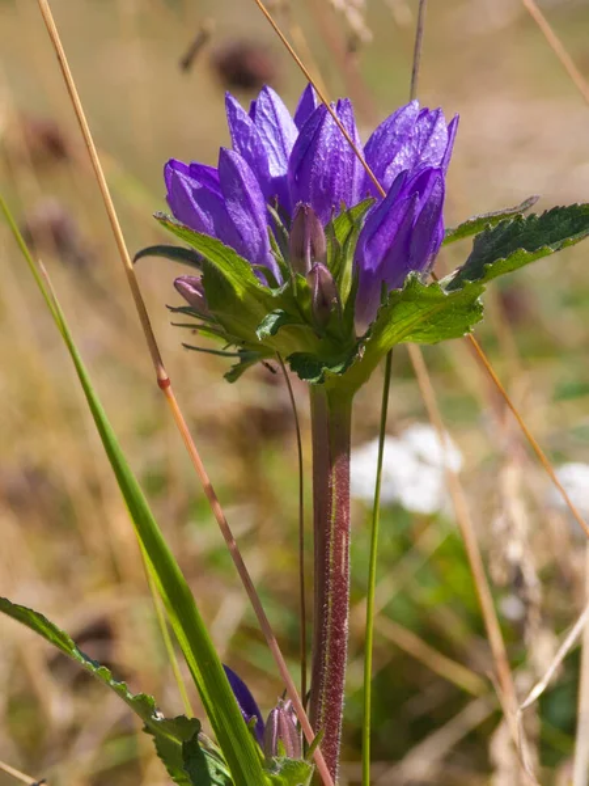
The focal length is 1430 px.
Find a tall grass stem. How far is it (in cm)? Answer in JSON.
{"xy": [301, 532], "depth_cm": 22.6}
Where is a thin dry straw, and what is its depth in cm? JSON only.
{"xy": [471, 553], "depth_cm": 27.6}
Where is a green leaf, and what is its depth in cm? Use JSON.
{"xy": [416, 321], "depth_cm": 19.8}
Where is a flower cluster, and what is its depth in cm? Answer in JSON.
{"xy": [320, 190], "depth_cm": 20.1}
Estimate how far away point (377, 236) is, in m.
0.196
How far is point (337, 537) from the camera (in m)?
0.203
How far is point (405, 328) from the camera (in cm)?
19.9
